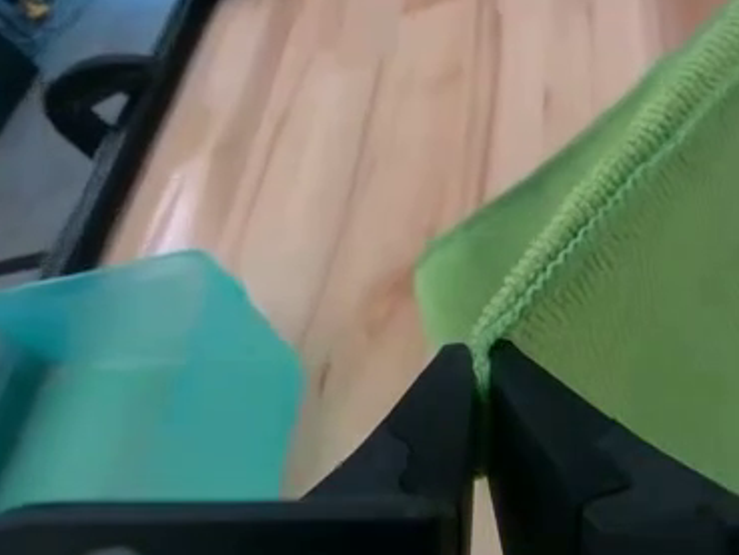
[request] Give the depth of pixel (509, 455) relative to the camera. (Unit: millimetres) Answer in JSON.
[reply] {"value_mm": 82}
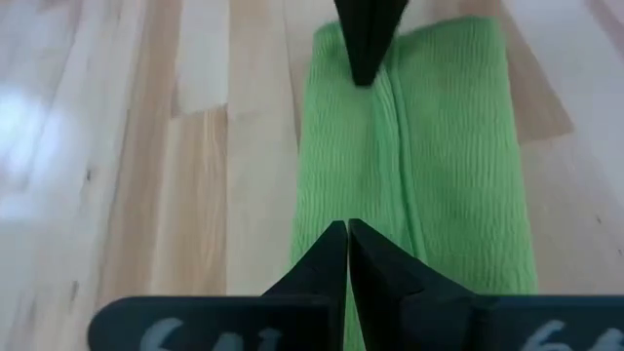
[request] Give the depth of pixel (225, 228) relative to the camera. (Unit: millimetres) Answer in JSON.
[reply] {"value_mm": 165}
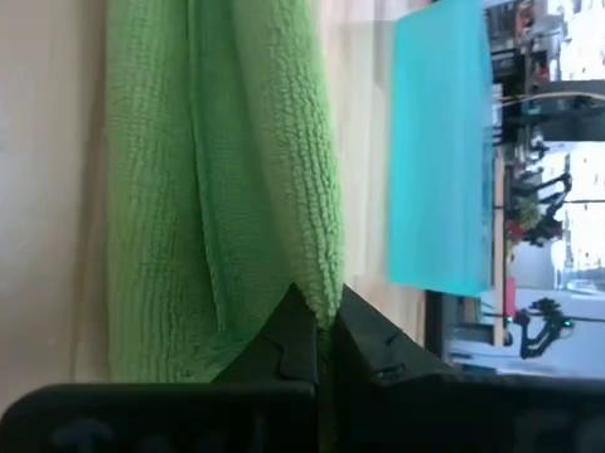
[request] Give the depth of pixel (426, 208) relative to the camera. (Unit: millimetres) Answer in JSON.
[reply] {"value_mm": 338}
